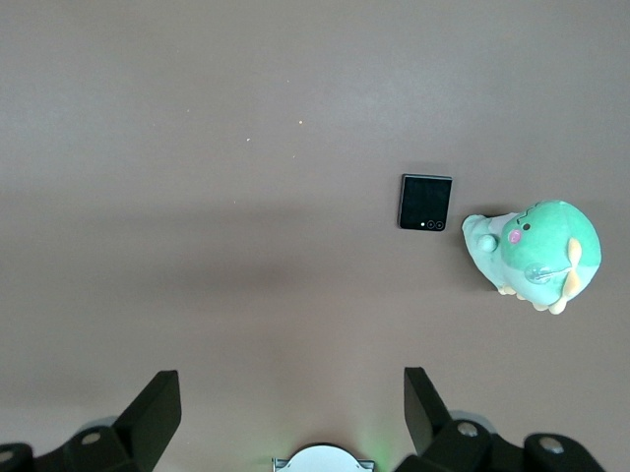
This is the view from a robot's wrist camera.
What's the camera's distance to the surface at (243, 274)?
622 millimetres.
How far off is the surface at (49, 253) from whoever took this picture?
624 millimetres.
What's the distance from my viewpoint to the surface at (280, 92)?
555 millimetres.
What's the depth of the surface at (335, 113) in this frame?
559 millimetres.
